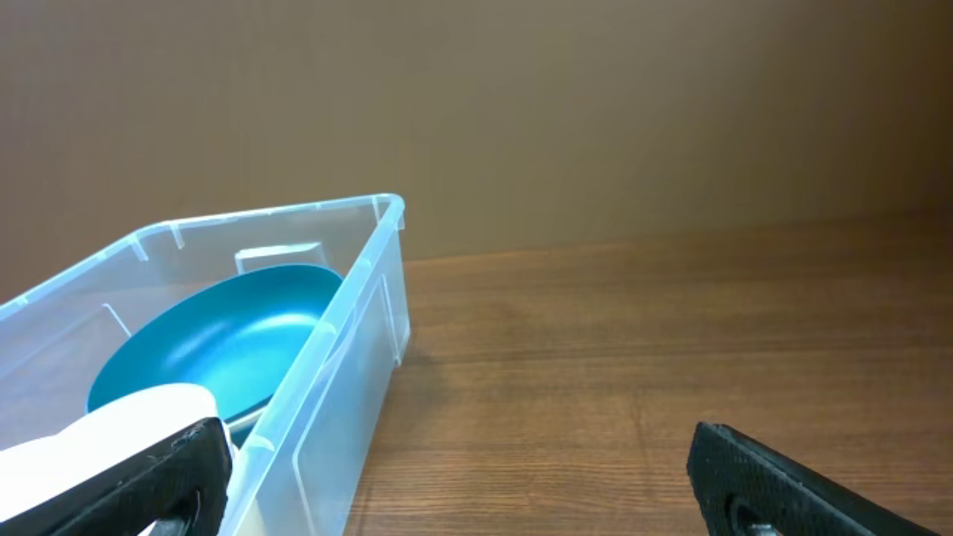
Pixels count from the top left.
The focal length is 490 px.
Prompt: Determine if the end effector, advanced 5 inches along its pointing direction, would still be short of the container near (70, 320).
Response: Yep.

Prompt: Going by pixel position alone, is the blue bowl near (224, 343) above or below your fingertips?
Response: Above.

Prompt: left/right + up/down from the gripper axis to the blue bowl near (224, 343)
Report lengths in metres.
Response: Left by 0.229 metres, then down by 0.175 metres.

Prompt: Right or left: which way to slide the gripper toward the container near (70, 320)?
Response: Left.

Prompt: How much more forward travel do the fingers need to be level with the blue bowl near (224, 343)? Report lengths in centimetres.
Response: 29.7 centimetres.

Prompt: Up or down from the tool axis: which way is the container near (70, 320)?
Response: Down.

